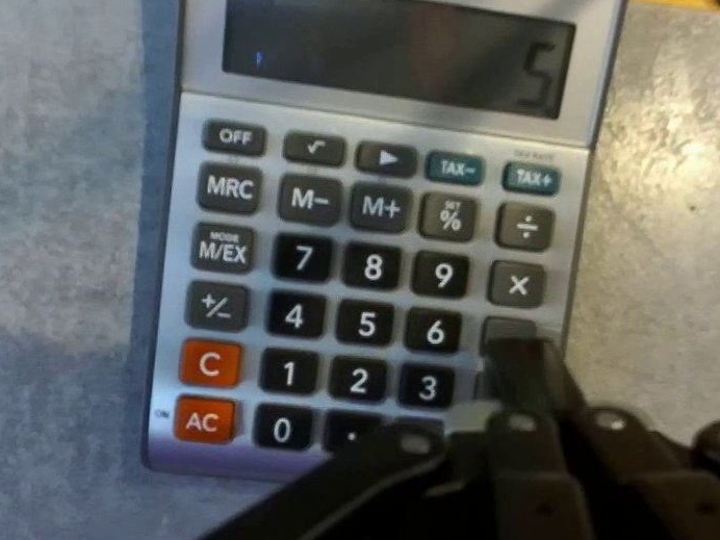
From the lens, the calculator at (367, 240) is about 7.4 inches away.
From the lens, the surface at (554, 492) is about 3.9 inches away.
The distance separating the calculator at (367, 240) and the surface at (554, 492) is roughly 3.9 inches.
The scene depth at the surface at (670, 293) is 8.2 inches.
The surface at (51, 158) lies at roughly 7.7 inches from the camera.
The distance from the camera to the surface at (20, 195) is 7.7 inches.
The surface at (598, 74) and the surface at (571, 17) sit about 0.6 inches from each other.
The distance between the camera and the surface at (571, 17) comes out to 7.1 inches.
